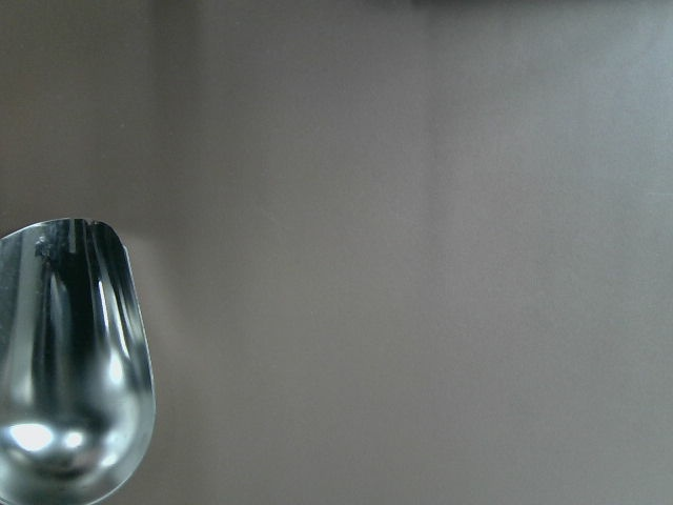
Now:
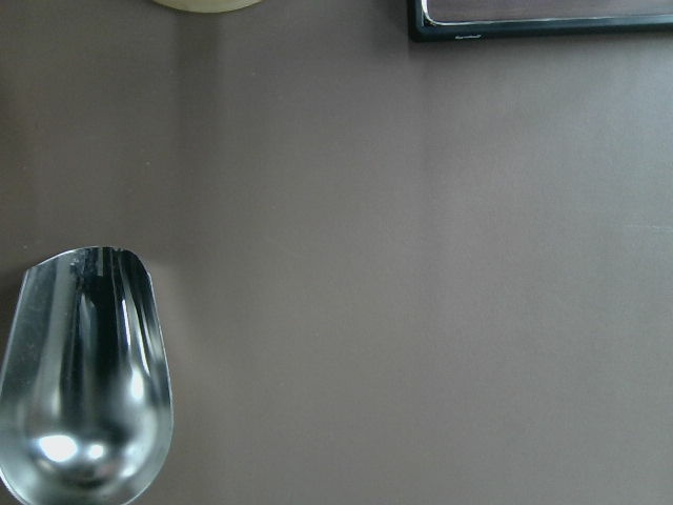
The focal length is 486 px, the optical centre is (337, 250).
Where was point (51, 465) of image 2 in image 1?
[24, 455]
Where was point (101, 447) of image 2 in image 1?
[79, 435]
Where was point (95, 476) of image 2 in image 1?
[73, 465]
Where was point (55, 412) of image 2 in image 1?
[27, 399]
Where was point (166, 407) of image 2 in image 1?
[148, 392]
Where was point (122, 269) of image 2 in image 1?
[96, 244]
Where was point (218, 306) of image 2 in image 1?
[203, 283]
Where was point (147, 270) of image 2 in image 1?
[124, 245]
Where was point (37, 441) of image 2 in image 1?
[8, 430]
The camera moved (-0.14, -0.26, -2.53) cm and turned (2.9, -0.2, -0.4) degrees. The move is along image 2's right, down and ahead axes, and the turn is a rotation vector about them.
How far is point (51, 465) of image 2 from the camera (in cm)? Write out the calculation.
Match in image 1: (24, 455)
Lens distortion: small
Without the rotation = (24, 455) rotated by (-2.9, 0.2, 0.4) degrees = (18, 482)
Parallax in x = 18 - 51 = -33 px
Pixels from centre = 18 - 337 = -319 px
Depth = (focal length * move right - pixels from centre * move ahead) / parallax = (486 * (-0.14) - (-319) * (-2.53)) / (-33) = (-68.04 - 807.07) / (-33) = -875.11 / (-33) = 26.5 cm
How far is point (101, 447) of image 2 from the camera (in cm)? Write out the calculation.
Match in image 1: (79, 435)
Lens distortion: small
Without the rotation = (79, 435) rotated by (-2.9, 0.2, 0.4) degrees = (74, 462)
Parallax in x = 74 - 101 = -27 px
Pixels from centre = 74 - 337 = -263 px
Depth = (focal length * move right - pixels from centre * move ahead) / parallax = (486 * (-0.14) - (-263) * (-2.53)) / (-27) = (-68.04 - 665.39) / (-27) = -733.43 / (-27) = 27.2 cm
